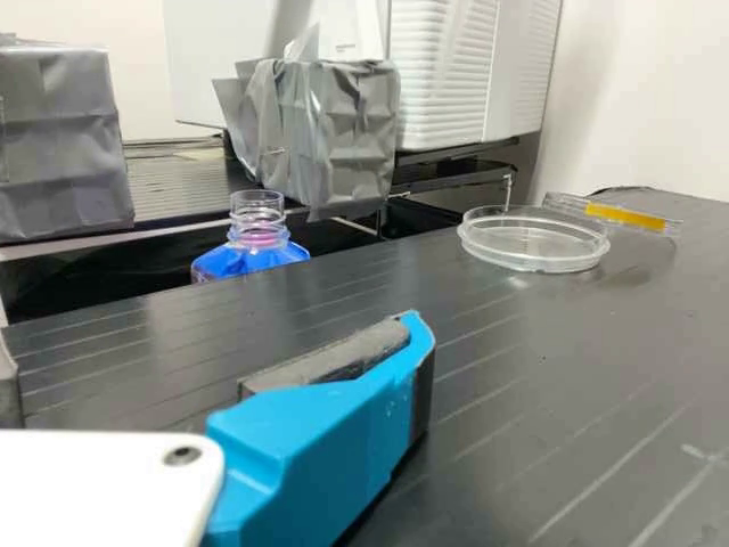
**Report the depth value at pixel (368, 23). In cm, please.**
about 40 centimetres

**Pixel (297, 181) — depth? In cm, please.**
about 43 centimetres

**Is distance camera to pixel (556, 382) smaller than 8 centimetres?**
no

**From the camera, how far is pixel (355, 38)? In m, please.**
about 0.40 metres

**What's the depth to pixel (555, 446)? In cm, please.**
about 15 centimetres

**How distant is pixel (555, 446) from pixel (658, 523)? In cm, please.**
about 3 centimetres

